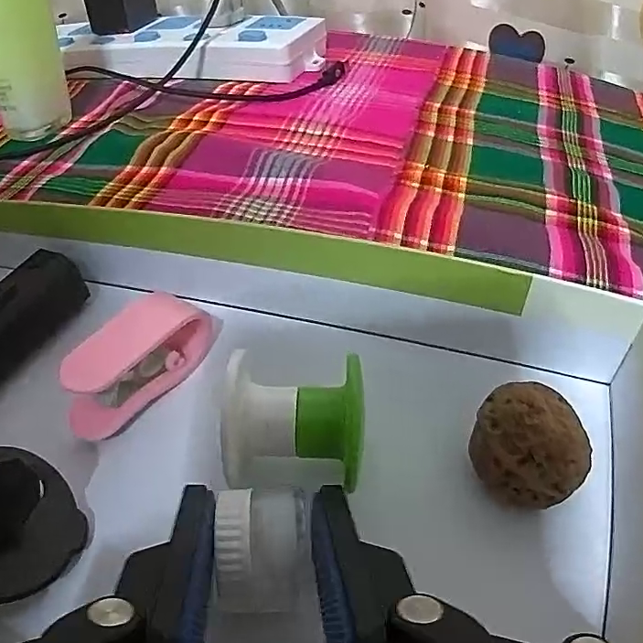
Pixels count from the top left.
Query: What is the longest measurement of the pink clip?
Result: 47 millimetres
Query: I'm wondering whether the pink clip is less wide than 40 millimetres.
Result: Yes
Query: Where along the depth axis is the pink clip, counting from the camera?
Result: 149 millimetres
